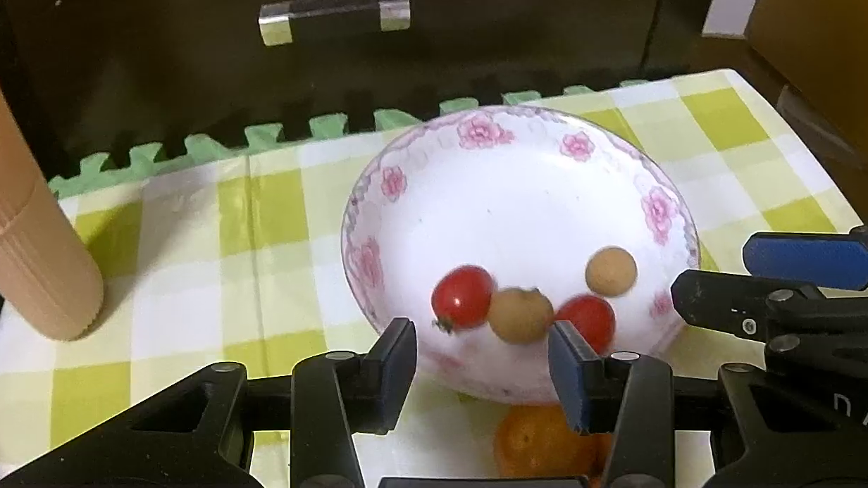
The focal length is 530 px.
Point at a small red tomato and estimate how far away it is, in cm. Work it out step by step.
Location: (461, 296)
Endpoints: (457, 267), (469, 328)
Size in pixels = √((469 − 457)² + (328 − 267)²) = 62 px
Physical size ≈ 2.9 cm
Depth = focal length × physical size / size in pixels = 530 × 2.9 / 62 = 24.8 cm
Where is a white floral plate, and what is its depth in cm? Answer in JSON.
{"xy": [520, 194], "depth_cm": 31.3}
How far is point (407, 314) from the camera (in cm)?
24.9
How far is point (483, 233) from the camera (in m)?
0.296
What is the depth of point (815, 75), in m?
0.748
